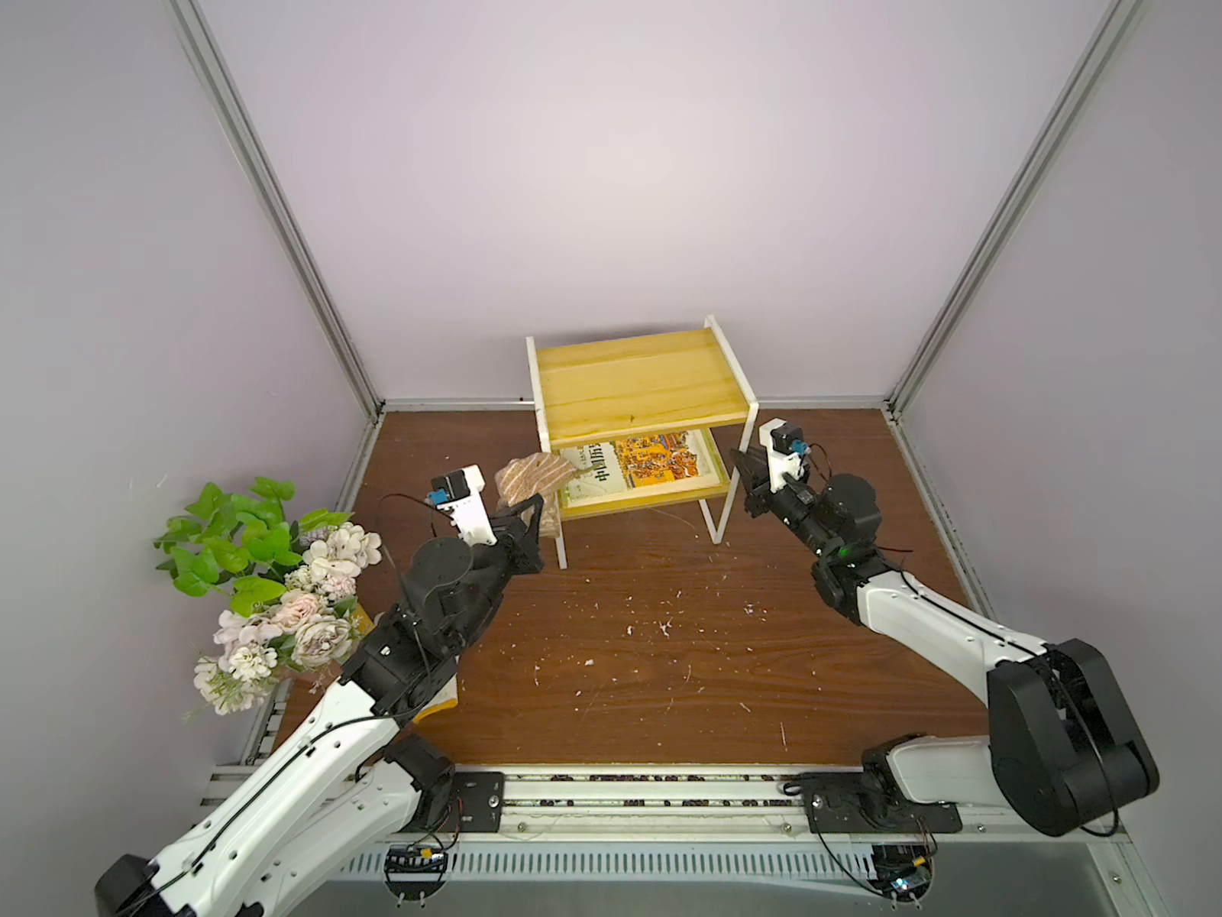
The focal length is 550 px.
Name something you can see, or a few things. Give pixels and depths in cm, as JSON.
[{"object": "white metal yellow wood bookshelf", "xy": [643, 421], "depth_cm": 75.3}, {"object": "beige striped cloth", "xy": [522, 478], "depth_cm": 67.8}, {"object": "illustrated picture book", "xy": [677, 459], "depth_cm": 91.6}, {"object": "artificial flower bouquet", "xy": [290, 579], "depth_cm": 64.2}, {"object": "white work glove", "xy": [447, 698], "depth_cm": 83.9}]
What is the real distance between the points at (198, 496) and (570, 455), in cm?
50.5
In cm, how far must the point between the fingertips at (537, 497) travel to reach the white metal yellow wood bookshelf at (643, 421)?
17.7
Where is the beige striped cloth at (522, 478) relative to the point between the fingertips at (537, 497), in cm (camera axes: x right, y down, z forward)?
-1.5, -2.6, -2.7
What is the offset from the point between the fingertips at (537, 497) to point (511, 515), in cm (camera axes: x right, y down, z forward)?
-2.2, 1.5, -6.6
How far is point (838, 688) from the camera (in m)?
0.853
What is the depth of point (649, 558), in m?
0.996
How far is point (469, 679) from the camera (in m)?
0.863
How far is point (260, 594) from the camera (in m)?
0.596
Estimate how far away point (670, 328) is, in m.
0.905
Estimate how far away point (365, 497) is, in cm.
110.3
